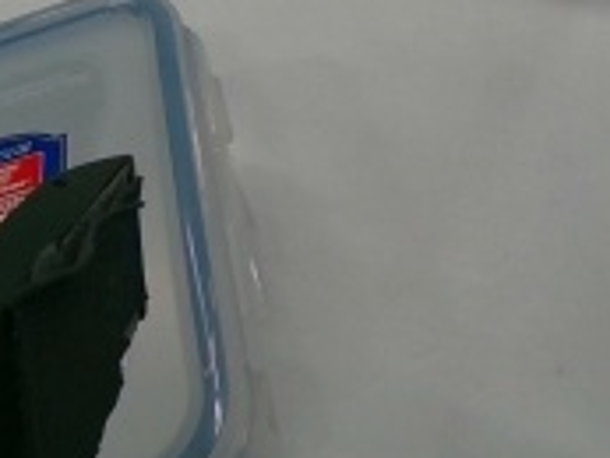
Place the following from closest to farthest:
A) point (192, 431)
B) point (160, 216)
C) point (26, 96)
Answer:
point (192, 431) → point (160, 216) → point (26, 96)

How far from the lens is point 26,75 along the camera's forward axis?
0.573ft

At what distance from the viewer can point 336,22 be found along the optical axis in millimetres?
232

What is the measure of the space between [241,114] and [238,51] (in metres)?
0.03

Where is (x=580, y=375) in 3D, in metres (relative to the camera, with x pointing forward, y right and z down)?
(0.163, 0.058, 0.031)

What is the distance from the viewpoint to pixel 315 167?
0.21 m

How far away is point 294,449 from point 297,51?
0.386ft

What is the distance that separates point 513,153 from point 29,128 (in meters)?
0.12

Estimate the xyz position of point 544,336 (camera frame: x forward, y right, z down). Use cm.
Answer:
(16.9, 5.3, 2.4)

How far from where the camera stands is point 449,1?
226 millimetres

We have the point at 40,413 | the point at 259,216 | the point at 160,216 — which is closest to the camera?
the point at 40,413

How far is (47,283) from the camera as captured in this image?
75mm

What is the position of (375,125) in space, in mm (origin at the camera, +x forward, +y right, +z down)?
(209, 20, -29)

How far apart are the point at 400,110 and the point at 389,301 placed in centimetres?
5.7

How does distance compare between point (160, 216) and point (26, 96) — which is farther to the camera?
point (26, 96)

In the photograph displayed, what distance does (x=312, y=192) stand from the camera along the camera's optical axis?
20.3cm

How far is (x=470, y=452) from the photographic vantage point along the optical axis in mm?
161

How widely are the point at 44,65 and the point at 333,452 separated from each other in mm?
108

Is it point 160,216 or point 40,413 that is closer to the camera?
point 40,413

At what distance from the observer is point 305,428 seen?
17.2 centimetres

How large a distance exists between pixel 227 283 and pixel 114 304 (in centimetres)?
4.9

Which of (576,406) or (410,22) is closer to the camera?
(576,406)

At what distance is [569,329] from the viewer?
16.9 cm
